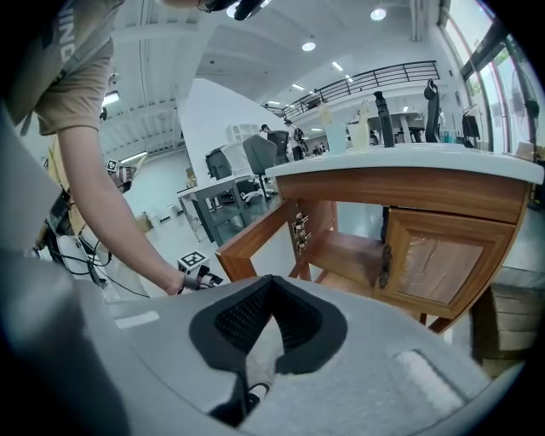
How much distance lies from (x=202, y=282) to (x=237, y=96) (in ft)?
14.636

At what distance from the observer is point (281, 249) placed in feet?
1.101

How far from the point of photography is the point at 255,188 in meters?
1.938

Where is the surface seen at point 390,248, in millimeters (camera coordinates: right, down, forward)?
(224, 65, 195)

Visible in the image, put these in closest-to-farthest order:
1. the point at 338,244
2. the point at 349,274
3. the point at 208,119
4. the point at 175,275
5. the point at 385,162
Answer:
the point at 385,162 → the point at 175,275 → the point at 349,274 → the point at 338,244 → the point at 208,119

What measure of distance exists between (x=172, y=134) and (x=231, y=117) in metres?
1.975

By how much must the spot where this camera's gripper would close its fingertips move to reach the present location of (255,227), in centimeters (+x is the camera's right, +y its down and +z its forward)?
(-3.2, -2.5, 16.6)

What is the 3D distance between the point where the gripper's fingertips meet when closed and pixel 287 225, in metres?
0.243

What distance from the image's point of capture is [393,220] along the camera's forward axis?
7.03 inches

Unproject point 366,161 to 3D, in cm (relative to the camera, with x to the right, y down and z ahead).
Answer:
(14.9, -8.6, 17.4)

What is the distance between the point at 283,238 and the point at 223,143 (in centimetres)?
321.5

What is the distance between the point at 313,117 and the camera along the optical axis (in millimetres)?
4805

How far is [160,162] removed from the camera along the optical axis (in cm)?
354.5

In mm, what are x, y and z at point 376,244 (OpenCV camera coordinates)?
(362, 107, 381)

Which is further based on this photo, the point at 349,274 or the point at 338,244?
the point at 338,244

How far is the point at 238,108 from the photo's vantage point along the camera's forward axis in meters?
2.908

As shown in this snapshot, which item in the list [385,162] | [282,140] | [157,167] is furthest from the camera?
[157,167]

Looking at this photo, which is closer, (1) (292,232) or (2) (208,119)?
(1) (292,232)

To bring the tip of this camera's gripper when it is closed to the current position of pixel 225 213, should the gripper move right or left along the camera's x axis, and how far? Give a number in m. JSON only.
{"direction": "left", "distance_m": 0.481}

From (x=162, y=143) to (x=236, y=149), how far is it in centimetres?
394.6

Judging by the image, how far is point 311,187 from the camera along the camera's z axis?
0.929 feet

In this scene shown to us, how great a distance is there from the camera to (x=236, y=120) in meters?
2.927

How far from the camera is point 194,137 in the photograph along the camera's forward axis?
7.084ft

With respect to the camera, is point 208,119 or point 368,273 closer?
point 368,273

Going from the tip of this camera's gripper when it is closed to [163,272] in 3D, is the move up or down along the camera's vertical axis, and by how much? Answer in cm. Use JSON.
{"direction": "down", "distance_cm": 9.0}

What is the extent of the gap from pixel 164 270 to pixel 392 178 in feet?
1.659

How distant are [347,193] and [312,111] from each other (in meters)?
6.355
